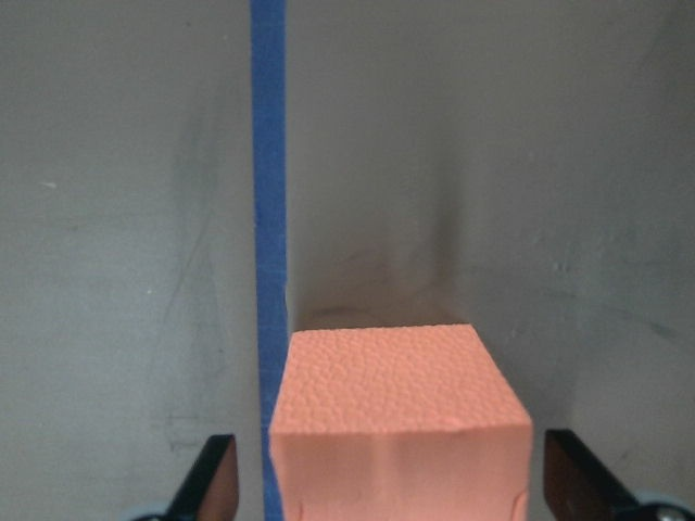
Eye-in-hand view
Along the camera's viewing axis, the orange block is 5 inches out.
